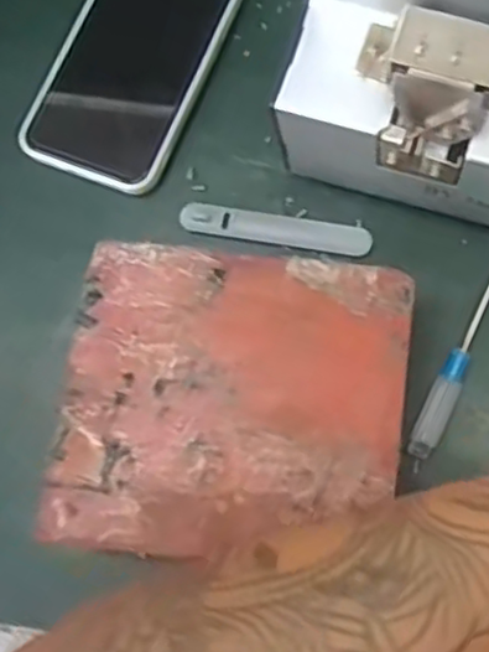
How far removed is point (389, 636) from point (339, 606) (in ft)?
0.055

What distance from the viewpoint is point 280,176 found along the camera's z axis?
41.3 cm

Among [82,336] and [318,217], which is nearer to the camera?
[82,336]

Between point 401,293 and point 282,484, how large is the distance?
0.095m

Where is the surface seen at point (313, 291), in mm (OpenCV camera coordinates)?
(31, -15, 359)

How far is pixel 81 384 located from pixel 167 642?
5.52 inches

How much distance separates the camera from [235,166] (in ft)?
1.372

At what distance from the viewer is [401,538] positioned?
0.257m

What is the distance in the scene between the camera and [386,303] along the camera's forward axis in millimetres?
353

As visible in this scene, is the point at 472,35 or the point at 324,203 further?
the point at 324,203

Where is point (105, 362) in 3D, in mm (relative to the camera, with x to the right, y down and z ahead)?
(-57, 15, 363)

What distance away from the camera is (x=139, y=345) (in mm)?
365

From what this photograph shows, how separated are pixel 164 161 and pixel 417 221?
13.1cm

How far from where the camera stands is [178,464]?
35.2 cm

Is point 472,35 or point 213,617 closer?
point 213,617

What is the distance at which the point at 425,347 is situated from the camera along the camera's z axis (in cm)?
38.2

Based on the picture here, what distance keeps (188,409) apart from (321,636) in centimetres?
13.2

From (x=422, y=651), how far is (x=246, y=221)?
23.0cm

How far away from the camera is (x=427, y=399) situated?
1.238 feet

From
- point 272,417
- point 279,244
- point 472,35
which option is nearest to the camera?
point 472,35

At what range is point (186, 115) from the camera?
422 mm

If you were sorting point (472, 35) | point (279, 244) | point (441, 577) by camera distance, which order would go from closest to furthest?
point (441, 577), point (472, 35), point (279, 244)

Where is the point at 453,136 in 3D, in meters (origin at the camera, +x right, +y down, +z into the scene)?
(0.085, -0.077, 0.322)
